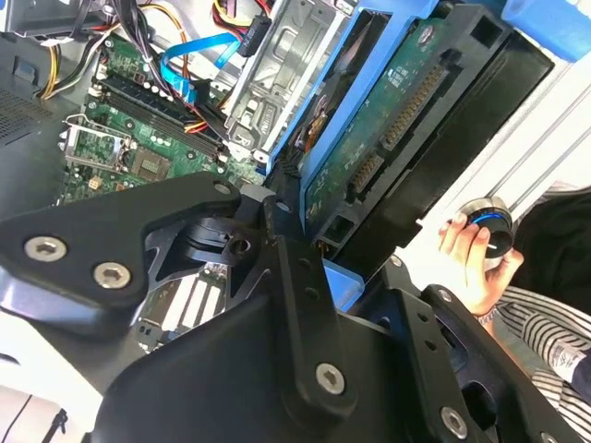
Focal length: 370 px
> What's the depth to the green circuit board seen at (x=388, y=129)? Round it.
About 10 centimetres
> Compare the depth of point (x=124, y=33) and point (x=446, y=257); which is closer to the camera?
Point (x=124, y=33)
> Looking at this photo, what's the depth of point (x=435, y=391)? Round it.
About 7 centimetres
> What's the length of the vector from point (x=435, y=391) to point (x=462, y=154)? Round it.
About 6 centimetres
> Camera-to-point (x=462, y=154) range? Round it.
About 9 centimetres
